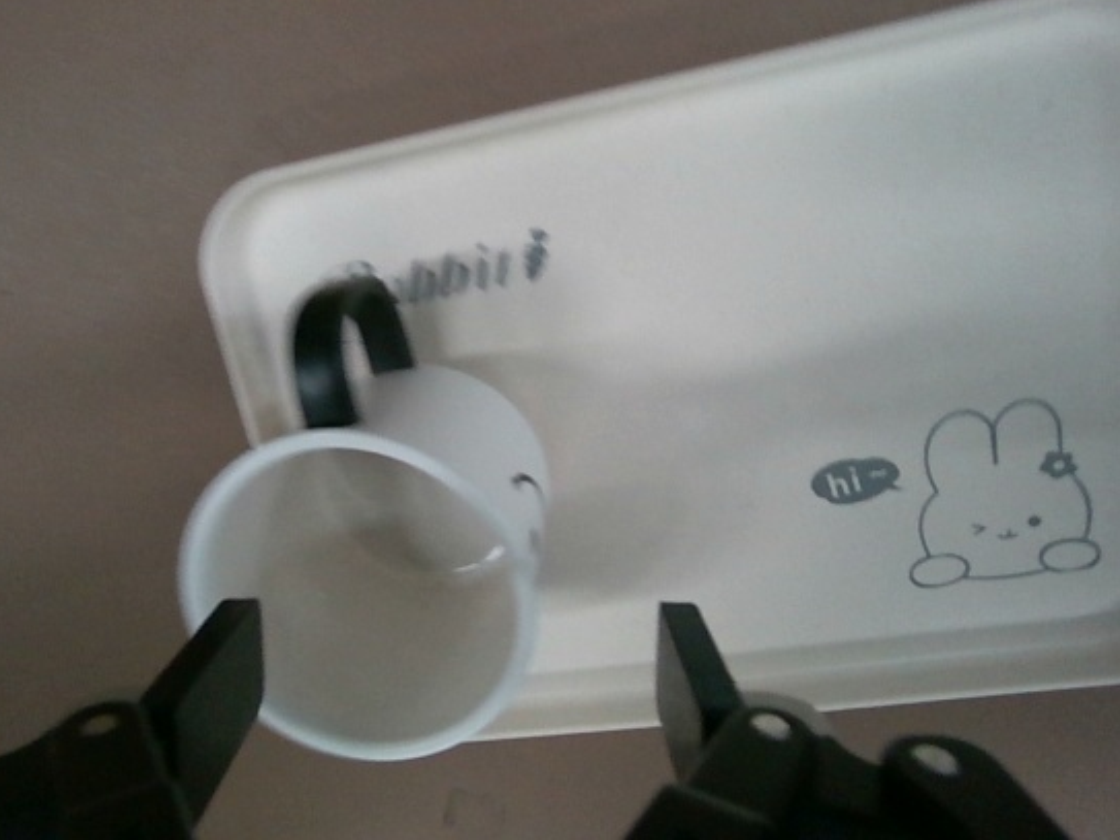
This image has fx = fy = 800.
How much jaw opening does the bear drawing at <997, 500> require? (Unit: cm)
Something like 4.7 centimetres.
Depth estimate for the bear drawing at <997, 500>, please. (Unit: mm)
Roughly 260 millimetres from the viewpoint.
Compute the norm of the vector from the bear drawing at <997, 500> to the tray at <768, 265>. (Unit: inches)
It's about 4.3 inches.
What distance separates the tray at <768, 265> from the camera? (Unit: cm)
Looks like 25.2 centimetres.
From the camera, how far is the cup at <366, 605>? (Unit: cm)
Roughly 26.4 centimetres.
